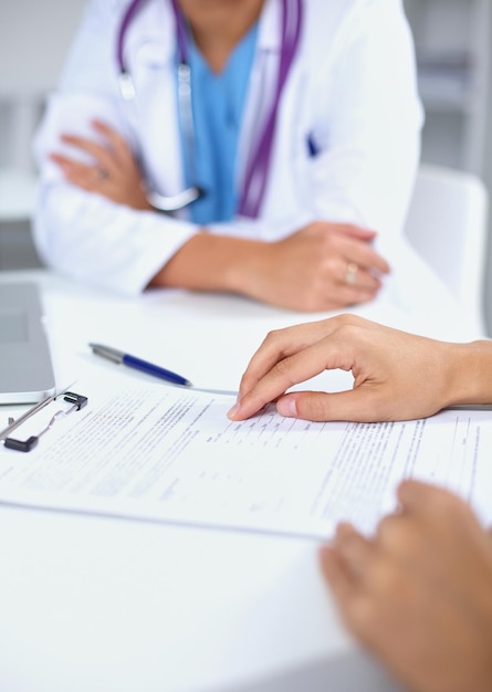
distance from camera to the blue pen? (in feet) Number only. Answer: 4.7
distance from camera to the surface at (x=433, y=500)? (in feet) Number only. Answer: 3.3
distance from camera to the surface at (x=208, y=367)? (in feet) Number only. Answer: 4.7
distance from camera to the surface at (x=181, y=272)? (in feet) Number only. Answer: 5.9
distance from camera to the surface at (x=221, y=413)? (in feet) Number only. Answer: 4.3
I need the actual distance from the surface at (x=221, y=413) to the surface at (x=208, y=367), not the on-screen one. (in feet) Number only. Answer: 0.5
Calculate the distance from the blue pen at (x=138, y=364) to the surface at (x=433, y=500). (in feet) Number only. Answer: 1.7
